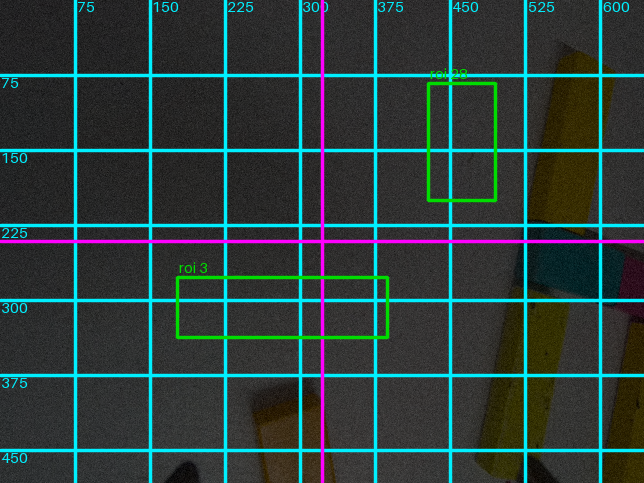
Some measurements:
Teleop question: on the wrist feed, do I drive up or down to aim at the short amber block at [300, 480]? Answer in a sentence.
For the fingers to point right at the short amber block at [300, 480], the wrist-cam view says move down.
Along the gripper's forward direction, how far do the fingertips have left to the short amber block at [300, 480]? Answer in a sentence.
In the pointing direction, the distance still to close between the jaws and the short amber block at [300, 480] is 59 mm.
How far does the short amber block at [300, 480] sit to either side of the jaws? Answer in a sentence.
The left/right gap between the gripper fingers and the short amber block at [300, 480] measures 22 mm left.
